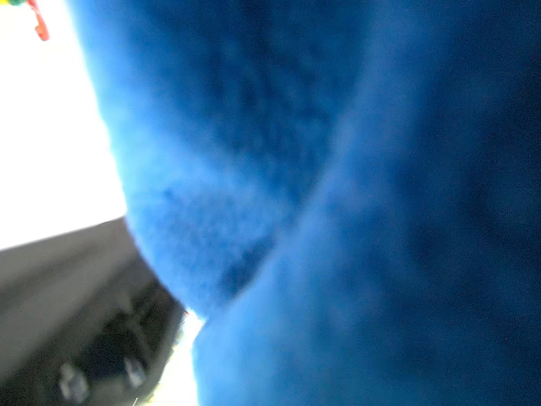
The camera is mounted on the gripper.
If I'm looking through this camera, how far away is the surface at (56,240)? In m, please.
It's roughly 0.075 m from the lens.
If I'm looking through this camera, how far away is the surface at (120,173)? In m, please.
It's roughly 0.072 m from the lens.
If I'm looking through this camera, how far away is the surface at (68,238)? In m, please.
It's roughly 0.075 m from the lens.
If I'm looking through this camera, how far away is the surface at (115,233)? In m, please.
It's roughly 0.080 m from the lens.
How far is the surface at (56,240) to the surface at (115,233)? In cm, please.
Just about 1.5 cm.
